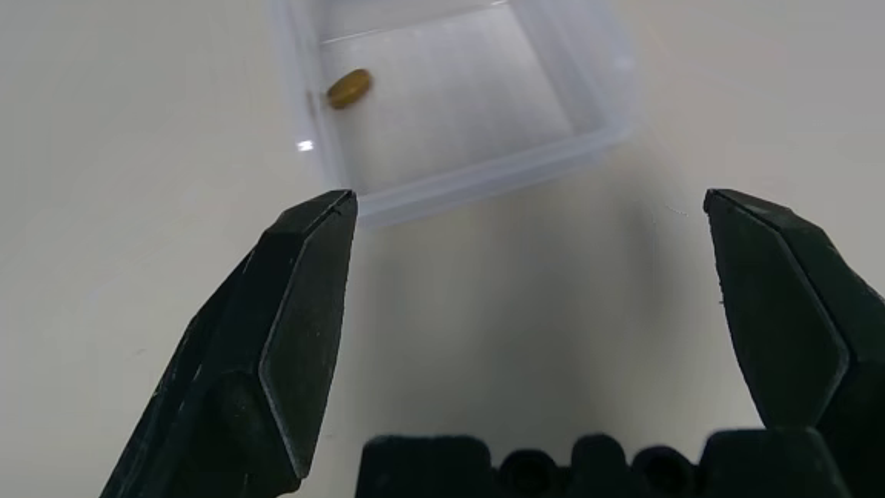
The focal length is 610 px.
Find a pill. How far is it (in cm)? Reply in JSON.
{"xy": [349, 88], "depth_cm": 22.4}
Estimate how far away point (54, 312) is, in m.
0.181
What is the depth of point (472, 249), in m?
0.192
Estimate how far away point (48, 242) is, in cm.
19.5
